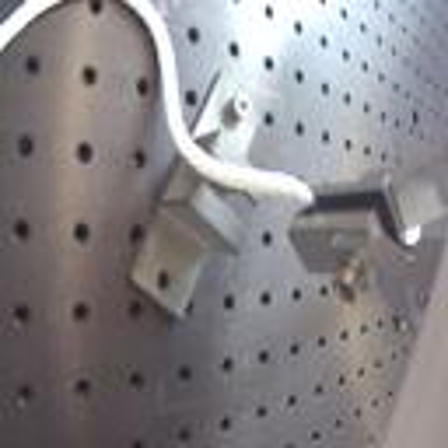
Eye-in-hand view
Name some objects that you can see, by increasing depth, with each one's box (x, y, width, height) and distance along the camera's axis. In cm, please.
metal bracket: [130, 74, 129, 244]; 15.4 cm
metal screw: [231, 91, 21, 28]; 18.3 cm

